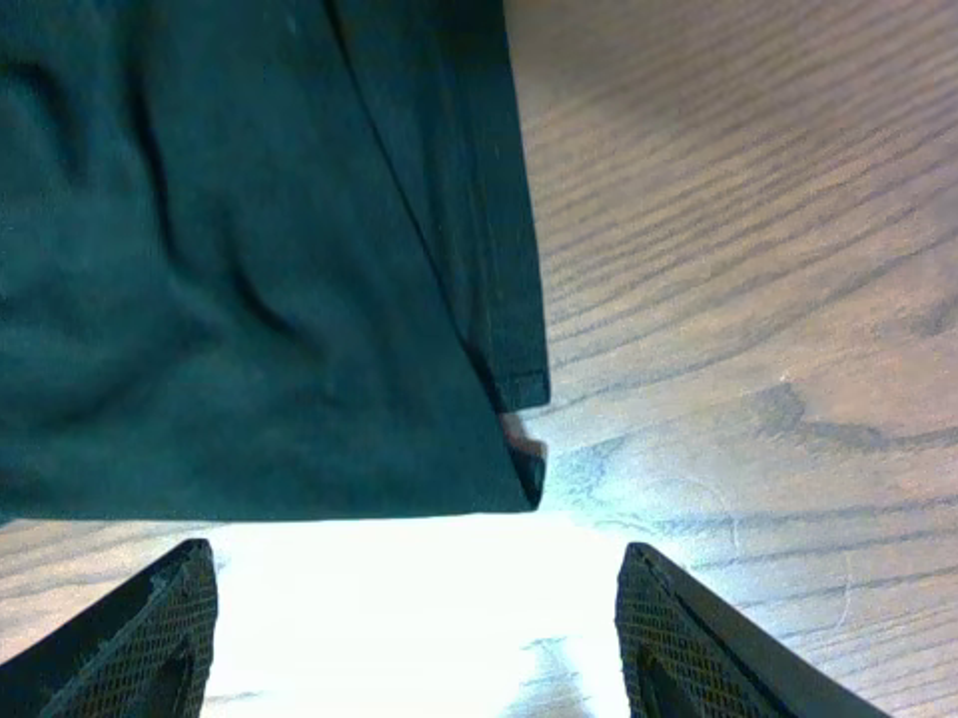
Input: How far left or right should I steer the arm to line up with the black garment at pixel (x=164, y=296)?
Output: 9.1 cm left
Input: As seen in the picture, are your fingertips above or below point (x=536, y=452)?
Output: below
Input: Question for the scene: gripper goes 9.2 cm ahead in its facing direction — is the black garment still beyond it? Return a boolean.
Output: true
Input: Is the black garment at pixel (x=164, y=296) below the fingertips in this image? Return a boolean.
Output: false
